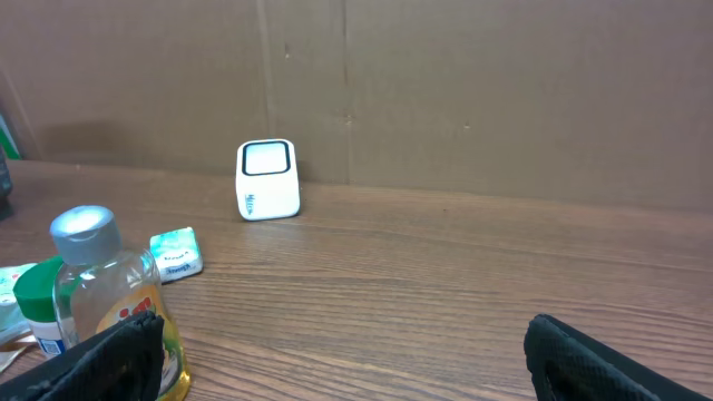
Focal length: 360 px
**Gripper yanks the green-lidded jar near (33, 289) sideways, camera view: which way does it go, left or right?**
right

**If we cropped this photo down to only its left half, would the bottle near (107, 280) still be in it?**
yes

